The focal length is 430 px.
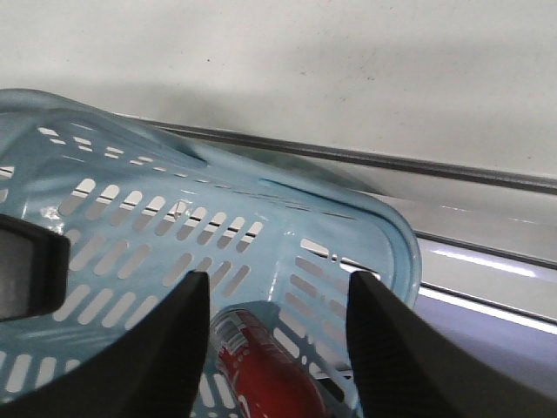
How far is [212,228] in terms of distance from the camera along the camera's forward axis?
0.35 m

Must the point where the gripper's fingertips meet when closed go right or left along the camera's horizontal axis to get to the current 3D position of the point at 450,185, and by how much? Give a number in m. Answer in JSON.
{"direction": "right", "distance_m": 0.091}

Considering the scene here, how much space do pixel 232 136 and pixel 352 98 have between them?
0.09 meters

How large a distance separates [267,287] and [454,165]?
0.19 metres

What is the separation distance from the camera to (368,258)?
226 mm

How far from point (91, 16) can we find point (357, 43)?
27.7cm

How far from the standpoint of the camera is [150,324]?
8.8 cm

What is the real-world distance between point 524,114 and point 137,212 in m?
0.26

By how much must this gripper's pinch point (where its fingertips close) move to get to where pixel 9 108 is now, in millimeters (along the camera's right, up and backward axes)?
(-101, 63, -43)

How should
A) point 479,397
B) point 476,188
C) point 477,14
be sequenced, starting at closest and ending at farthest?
point 479,397 < point 476,188 < point 477,14

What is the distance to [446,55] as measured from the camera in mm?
247

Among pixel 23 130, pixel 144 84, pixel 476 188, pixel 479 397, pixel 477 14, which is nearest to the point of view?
pixel 479 397

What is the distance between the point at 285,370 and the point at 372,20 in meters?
0.23

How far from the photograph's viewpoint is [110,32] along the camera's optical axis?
39.5 centimetres

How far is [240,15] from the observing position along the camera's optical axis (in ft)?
1.08

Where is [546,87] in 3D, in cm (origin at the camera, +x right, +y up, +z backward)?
(13.6, 5.5, -21.9)

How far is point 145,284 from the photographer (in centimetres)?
34.2

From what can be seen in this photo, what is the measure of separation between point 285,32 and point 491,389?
281mm

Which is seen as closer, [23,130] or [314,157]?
[23,130]

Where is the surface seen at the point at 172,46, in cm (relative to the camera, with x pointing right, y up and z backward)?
(-8.6, 12.2, -35.3)

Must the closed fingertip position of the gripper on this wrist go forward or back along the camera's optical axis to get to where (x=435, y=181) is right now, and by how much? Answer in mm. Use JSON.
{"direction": "forward", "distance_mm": 113}

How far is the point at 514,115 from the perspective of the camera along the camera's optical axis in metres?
0.22

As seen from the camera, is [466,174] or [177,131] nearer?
[466,174]

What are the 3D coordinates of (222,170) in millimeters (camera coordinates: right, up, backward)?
(-28, 13, -214)

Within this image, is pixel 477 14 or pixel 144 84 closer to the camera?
pixel 477 14

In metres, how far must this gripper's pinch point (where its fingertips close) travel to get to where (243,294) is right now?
0.24

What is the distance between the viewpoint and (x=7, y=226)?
10.4 cm
